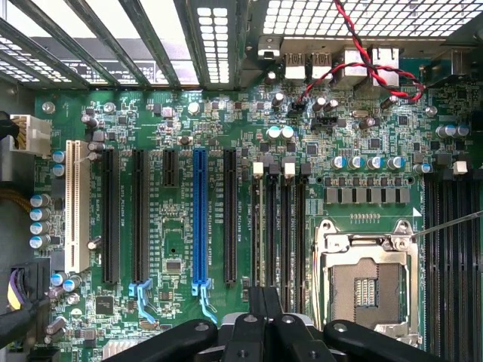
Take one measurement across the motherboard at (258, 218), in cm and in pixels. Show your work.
Real span: about 27.2 cm
Edge pixels: (32, 227), (425, 213)
Span in pixels = sqrt((425 - 32)^2 + (227 - 213)^2) = 393 px
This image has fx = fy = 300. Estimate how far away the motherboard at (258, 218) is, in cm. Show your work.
Distance from the camera = focal length * real span / span in pixels = 300 * 27.2 / 393 = 20.8 cm
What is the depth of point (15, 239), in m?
0.192
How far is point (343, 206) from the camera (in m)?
0.211
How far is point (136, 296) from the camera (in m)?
0.203
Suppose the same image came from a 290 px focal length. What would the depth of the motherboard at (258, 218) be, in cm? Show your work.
Distance from the camera = focal length * real span / span in pixels = 290 * 27.2 / 393 = 20.1 cm
